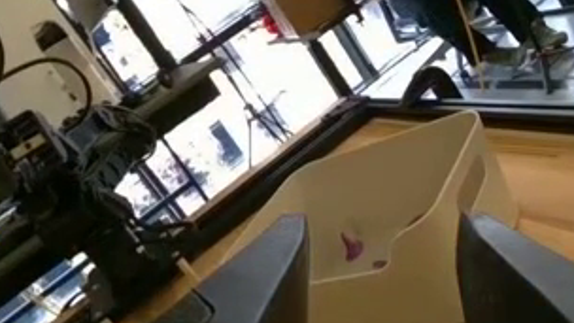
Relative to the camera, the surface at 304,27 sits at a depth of 2.5 m.
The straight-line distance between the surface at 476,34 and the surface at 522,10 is 0.3 m.
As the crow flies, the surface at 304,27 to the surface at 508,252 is 2.5 m.
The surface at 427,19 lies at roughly 2.9 m from the camera.
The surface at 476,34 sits 3.1 m from the camera.
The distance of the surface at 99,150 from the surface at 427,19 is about 2.4 m.
